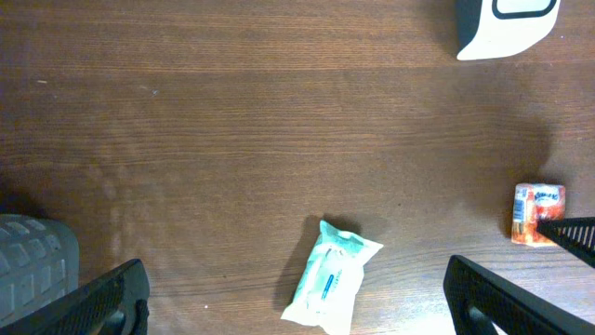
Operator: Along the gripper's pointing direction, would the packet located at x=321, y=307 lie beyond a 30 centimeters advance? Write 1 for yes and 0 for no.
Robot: 0
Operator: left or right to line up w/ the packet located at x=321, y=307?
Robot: right
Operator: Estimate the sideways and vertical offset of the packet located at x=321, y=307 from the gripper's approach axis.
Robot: right: 2.7 centimeters, down: 22.5 centimeters
